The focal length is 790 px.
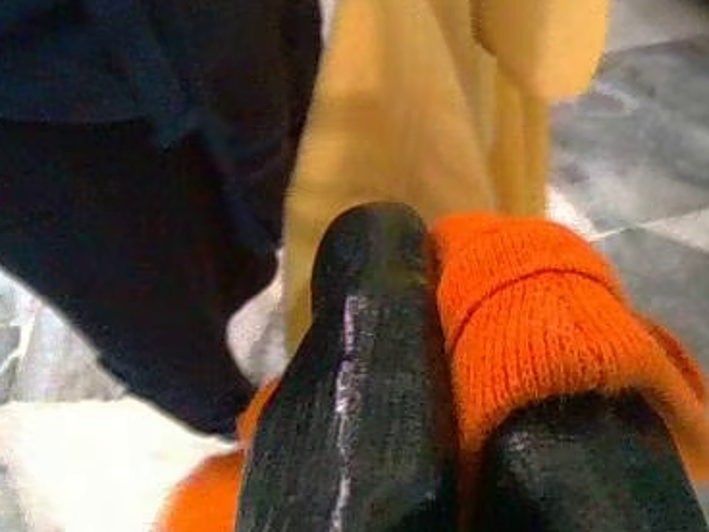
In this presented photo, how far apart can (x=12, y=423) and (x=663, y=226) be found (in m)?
0.774

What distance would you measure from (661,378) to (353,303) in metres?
0.026

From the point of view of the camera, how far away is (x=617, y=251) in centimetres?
93.1

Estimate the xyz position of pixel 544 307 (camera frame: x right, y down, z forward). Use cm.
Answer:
(1.6, 0.3, 6.5)

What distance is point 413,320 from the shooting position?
6.7 centimetres

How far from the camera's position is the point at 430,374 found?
0.210 ft

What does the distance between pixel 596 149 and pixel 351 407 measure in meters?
1.016

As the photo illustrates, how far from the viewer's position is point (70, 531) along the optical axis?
31.10 inches

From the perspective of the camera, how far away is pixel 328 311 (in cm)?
7.0

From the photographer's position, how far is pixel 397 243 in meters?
0.075

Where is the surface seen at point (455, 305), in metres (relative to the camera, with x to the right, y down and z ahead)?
(0.009, 0.003, 0.070)

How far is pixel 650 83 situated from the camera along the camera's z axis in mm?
1072

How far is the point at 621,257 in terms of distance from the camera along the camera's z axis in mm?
928

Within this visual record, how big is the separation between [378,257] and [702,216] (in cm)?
98.1

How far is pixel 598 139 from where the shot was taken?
3.352ft

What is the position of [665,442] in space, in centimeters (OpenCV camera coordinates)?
(2.4, 1.4, 6.1)

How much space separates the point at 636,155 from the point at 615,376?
1.019 metres

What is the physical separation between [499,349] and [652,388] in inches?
0.49
